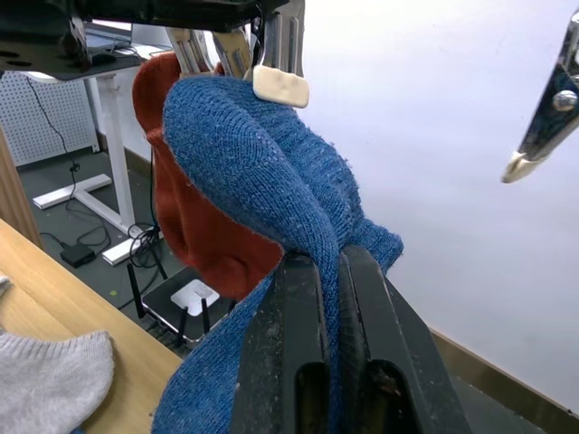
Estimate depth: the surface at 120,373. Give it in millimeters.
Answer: 242 mm.
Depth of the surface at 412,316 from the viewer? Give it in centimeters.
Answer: 7.0 cm.
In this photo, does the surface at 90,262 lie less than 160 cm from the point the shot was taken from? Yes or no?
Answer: Yes.
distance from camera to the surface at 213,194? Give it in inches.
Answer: 4.1 in.
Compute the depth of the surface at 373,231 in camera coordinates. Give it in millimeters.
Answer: 112 mm.
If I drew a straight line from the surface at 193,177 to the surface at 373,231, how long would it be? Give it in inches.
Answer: 2.3 in.
